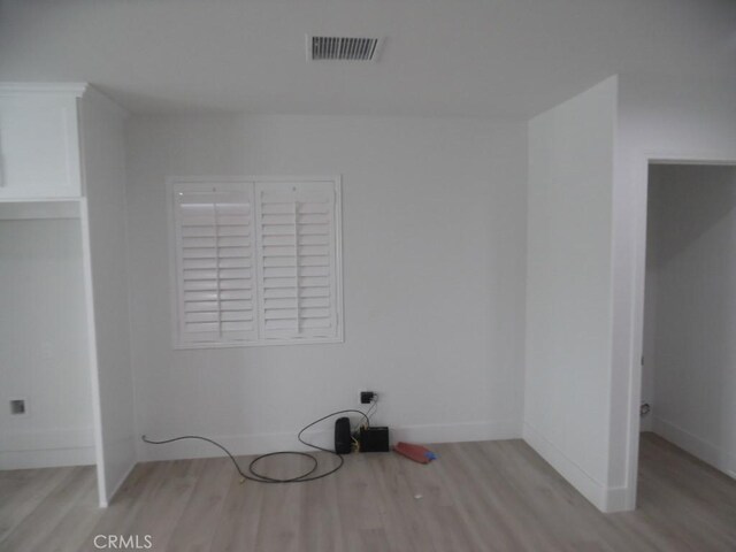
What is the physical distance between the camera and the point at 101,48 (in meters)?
1.86

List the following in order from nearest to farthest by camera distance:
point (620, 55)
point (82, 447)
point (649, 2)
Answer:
1. point (649, 2)
2. point (620, 55)
3. point (82, 447)

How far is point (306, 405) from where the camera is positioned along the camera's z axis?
3029mm

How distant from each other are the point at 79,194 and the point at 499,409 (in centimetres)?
325

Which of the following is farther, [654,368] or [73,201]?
[654,368]

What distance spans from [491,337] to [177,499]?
2440 millimetres

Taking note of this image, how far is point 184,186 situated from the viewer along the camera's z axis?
2850mm

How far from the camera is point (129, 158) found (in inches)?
111

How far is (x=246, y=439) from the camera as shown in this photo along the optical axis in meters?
2.98

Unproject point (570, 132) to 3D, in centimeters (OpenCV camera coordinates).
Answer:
(133, -94, 261)

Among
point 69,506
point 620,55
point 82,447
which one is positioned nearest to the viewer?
point 620,55

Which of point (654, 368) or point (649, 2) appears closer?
point (649, 2)

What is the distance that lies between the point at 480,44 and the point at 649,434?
3331mm

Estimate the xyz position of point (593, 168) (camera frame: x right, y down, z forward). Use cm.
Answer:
(136, -65, 239)

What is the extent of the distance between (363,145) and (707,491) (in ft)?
10.6

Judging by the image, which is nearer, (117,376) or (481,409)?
(117,376)

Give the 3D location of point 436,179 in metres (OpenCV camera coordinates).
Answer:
(0.52, -0.74, 3.04)

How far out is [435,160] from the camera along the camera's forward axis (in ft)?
9.94

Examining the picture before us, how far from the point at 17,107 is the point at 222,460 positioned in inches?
101

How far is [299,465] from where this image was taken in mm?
2855

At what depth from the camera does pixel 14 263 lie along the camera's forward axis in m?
2.74

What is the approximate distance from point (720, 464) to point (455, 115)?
308cm

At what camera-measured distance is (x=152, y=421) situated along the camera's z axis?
9.54 ft
